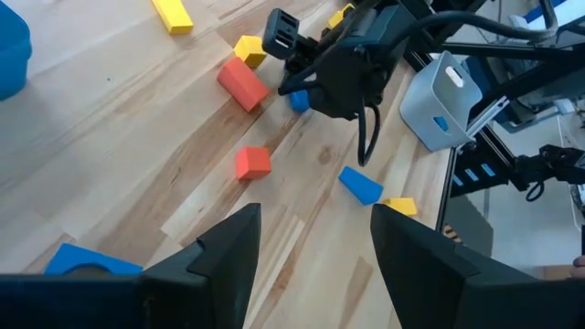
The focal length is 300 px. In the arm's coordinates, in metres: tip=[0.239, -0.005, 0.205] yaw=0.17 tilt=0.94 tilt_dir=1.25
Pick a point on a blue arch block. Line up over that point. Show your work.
Blue arch block: at (71, 257)
Going straight down, the gripper lands at: (179, 273)
Offset right in the picture ≈ -0.086 m
Offset up in the picture ≈ 0.005 m
Picture right, in the arm's axes = (cos(yaw), sin(yaw)) = (cos(0.17), sin(0.17)) = (0.986, 0.169)
Picture up, in the arm's axes = (-sin(yaw), cos(yaw)) = (-0.169, 0.986)
Move = offset right × picture right + offset up × picture up = -0.086 × (0.986, 0.169) + 0.005 × (-0.169, 0.986) = (-0.086, -0.010) m
Target = tip + move = (0.239, -0.005) + (-0.086, -0.010) = (0.153, -0.015) m
Length of the move = √((-0.086)² + (-0.010)²) = 0.087 m
Lined up to begin with (within 0.02 m)? 0.087 ≥ 0.02, so no
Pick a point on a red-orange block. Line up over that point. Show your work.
Red-orange block: at (239, 79)
Going straight down, the gripper lands at: (179, 273)
Offset right in the picture ≈ 0.029 m
Offset up in the picture ≈ 0.226 m
Picture right, in the arm's axes = (cos(yaw), sin(yaw)) = (cos(0.17), sin(0.17)) = (0.986, 0.169)
Picture up, in the arm's axes = (-sin(yaw), cos(yaw)) = (-0.169, 0.986)
Move = offset right × picture right + offset up × picture up = 0.029 × (0.986, 0.169) + 0.226 × (-0.169, 0.986) = (-0.010, 0.228) m
Target = tip + move = (0.239, -0.005) + (-0.010, 0.228) = (0.229, 0.223) m
Length of the move = √((-0.010)² + 0.228²) = 0.228 m
Lined up to begin with (within 0.02 m)? 0.228 ≥ 0.02, so no
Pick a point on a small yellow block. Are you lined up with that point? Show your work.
Small yellow block: at (403, 202)
Going straight down, the gripper lands at: (179, 273)
Offset right in the picture ≈ 0.331 m
Offset up in the picture ≈ 0.125 m
Picture right, in the arm's axes = (cos(yaw), sin(yaw)) = (cos(0.17), sin(0.17)) = (0.986, 0.169)
Picture up, in the arm's axes = (-sin(yaw), cos(yaw)) = (-0.169, 0.986)
Move = offset right × picture right + offset up × picture up = 0.331 × (0.986, 0.169) + 0.125 × (-0.169, 0.986) = (0.305, 0.179) m
Target = tip + move = (0.239, -0.005) + (0.305, 0.179) = (0.544, 0.174) m
Length of the move = √(0.305² + 0.179²) = 0.354 m
Lined up (within 0.02 m)? 0.354 ≥ 0.02, so no
